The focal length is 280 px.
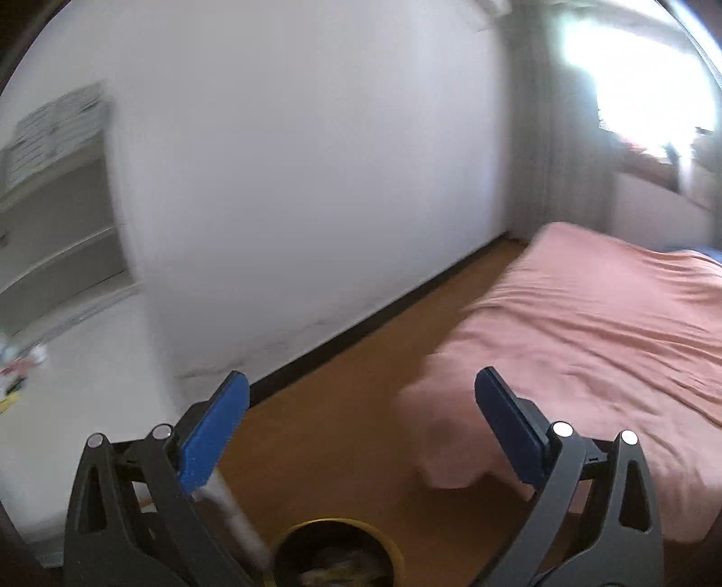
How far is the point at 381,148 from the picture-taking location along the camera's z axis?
1.030 meters

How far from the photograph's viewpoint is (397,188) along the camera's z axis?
119.0 cm

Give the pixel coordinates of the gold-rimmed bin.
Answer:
(336, 558)

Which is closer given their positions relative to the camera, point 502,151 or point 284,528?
point 284,528

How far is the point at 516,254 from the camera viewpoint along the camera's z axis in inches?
89.76

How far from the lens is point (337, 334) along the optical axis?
48.85 inches

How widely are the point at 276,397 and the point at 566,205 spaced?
285.8 centimetres

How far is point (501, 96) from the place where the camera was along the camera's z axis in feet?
5.445

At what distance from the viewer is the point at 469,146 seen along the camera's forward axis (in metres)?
1.518

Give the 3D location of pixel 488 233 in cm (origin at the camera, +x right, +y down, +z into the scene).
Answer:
(111.1, -56.5, 218.1)

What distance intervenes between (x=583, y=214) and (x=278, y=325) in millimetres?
2810

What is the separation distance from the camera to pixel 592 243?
126.7cm

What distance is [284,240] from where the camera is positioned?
890 mm

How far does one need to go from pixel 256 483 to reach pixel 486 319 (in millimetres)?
861

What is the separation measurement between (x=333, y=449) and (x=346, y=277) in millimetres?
682

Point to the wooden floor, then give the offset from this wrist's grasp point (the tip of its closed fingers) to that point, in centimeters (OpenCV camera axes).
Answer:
[343,429], offset (-6.0, 42.7, 77.6)

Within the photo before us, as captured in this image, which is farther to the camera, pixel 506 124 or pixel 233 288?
pixel 506 124

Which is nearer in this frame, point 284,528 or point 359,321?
point 284,528

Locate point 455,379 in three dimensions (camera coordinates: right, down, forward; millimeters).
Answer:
(185, 156, 500)
